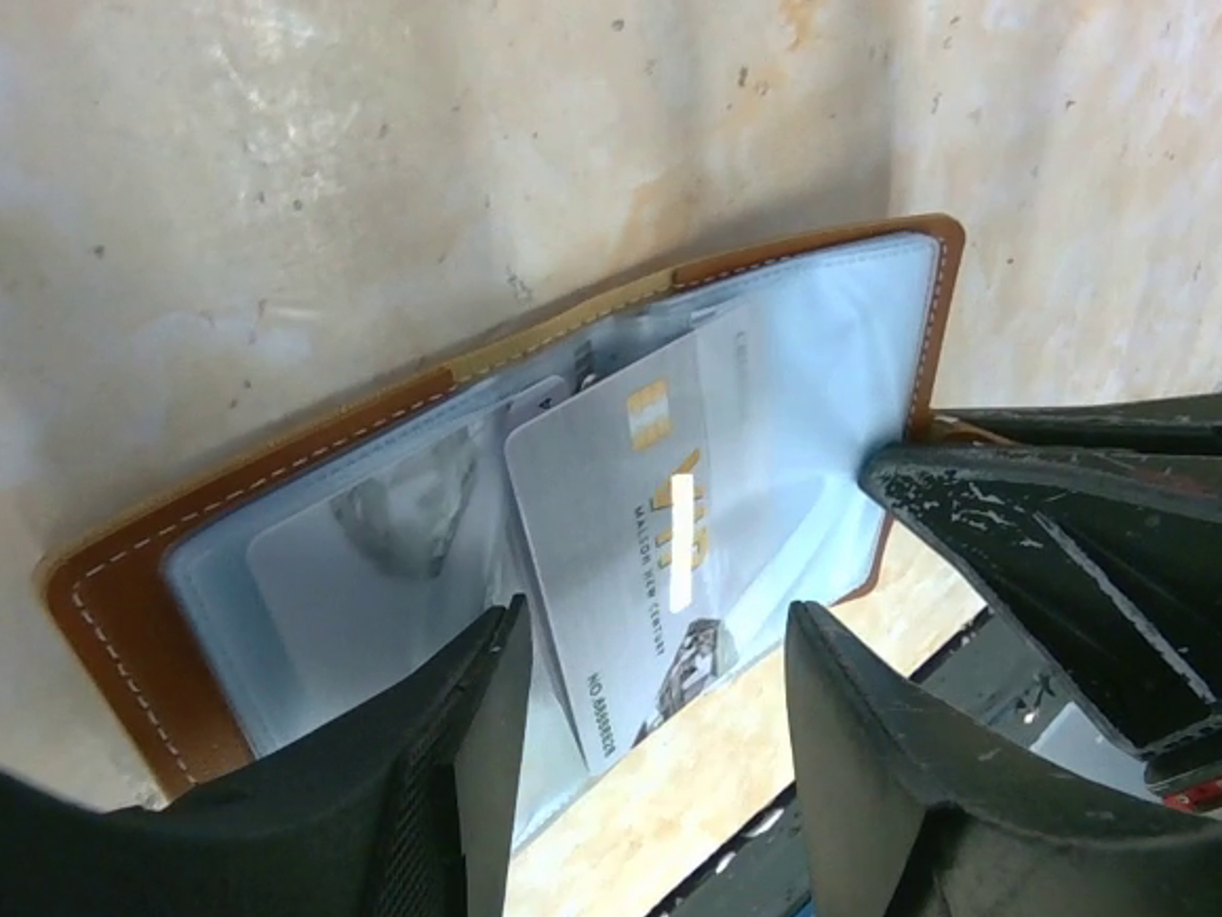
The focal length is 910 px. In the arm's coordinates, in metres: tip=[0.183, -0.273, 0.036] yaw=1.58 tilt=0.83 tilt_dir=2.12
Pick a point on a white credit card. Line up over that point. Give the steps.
White credit card: pixel (635, 464)
Where the gripper would land: (590, 585)
Error right in the image ≈ 0.010 m
Error up in the image ≈ 0.021 m
Image right, in the arm's axes = (cos(yaw), sin(yaw)) = (cos(1.58), sin(1.58)) = (-0.009, 1.000)
Image up, in the arm's axes = (-sin(yaw), cos(yaw)) = (-1.000, -0.009)
Move = error right * image right + error up * image up = 0.010 * (-0.009, 1.000) + 0.021 * (-1.000, -0.009) = (-0.021, 0.010) m
New position = tip + move = (0.183, -0.273) + (-0.021, 0.010) = (0.162, -0.263) m
Length of the move = sqrt((-0.021)^2 + 0.010^2) = 0.023 m
Lined up to begin with (within 0.02 m)? 0.023 >= 0.02, so no
